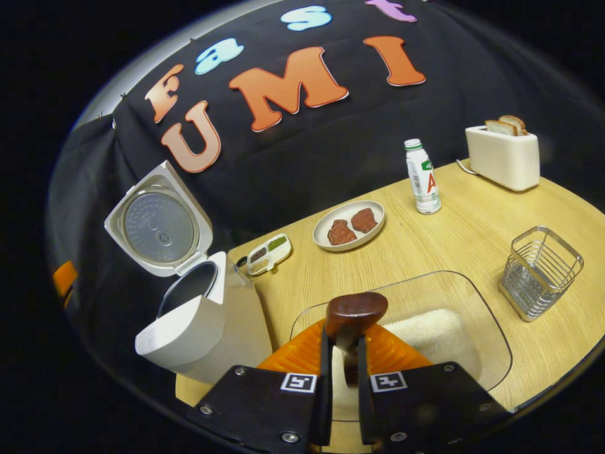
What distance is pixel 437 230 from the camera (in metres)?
0.357

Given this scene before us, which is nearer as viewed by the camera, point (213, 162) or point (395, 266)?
point (395, 266)

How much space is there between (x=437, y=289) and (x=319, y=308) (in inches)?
8.52

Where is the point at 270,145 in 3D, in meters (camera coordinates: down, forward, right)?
(-0.323, 0.661, -0.126)

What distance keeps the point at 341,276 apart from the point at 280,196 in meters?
0.478

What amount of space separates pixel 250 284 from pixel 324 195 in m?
0.483

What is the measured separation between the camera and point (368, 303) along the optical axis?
8.8 centimetres

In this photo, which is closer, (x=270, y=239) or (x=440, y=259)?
(x=440, y=259)

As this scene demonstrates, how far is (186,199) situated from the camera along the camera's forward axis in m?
0.363

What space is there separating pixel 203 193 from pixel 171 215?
0.431 m

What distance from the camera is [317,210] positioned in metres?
0.802

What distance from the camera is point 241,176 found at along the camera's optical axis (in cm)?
73.0

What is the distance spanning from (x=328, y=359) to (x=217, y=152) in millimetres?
779

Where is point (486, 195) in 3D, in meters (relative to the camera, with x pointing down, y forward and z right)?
(-0.096, 0.338, 0.449)

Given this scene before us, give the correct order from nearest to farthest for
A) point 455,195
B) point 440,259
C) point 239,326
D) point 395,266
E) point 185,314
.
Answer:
point 185,314 < point 239,326 < point 440,259 < point 395,266 < point 455,195

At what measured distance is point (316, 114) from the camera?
1.905ft

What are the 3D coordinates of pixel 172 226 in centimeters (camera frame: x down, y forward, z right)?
(-0.4, 39.7, -30.6)

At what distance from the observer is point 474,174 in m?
0.429

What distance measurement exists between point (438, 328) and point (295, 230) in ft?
1.919

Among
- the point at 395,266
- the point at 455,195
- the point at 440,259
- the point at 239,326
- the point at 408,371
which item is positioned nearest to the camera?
the point at 408,371

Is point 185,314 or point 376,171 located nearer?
point 185,314

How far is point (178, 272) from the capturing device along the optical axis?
1.501ft

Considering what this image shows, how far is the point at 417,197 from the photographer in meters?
0.411
